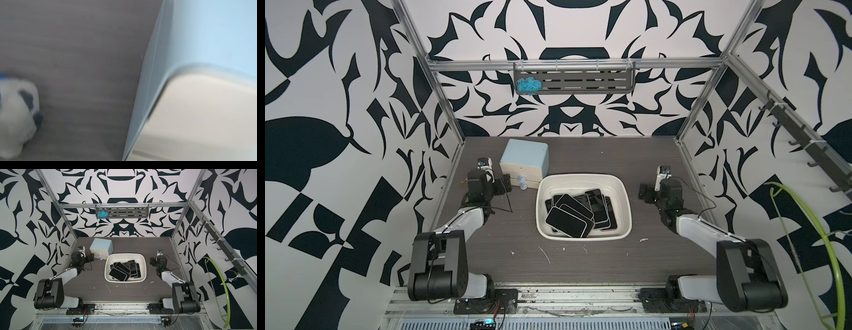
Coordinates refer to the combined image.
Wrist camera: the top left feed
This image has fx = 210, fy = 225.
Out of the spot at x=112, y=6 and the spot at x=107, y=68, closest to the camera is the spot at x=107, y=68.
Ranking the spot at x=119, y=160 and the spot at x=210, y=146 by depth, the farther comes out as the spot at x=119, y=160.
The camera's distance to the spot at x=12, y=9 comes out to 0.308 m.
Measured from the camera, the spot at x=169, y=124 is 0.114 m away.
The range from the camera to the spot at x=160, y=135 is 0.126 m.
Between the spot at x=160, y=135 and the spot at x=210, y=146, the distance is 0.031 m.
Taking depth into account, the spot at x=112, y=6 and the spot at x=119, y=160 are 0.242 m apart.
